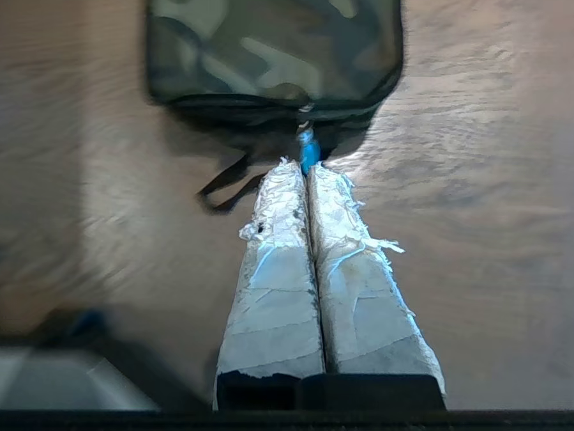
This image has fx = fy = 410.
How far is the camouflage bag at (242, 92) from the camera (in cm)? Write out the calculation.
Real span: about 29.0 cm
Edges: (147, 92), (391, 92)
Span in pixels = 391 - 147 = 244 px
Distance from the camera = focal length * real span / span in pixels = 410 * 29.0 / 244 = 48.7 cm
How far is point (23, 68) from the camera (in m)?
0.70
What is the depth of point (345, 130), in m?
0.65
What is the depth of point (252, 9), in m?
0.49
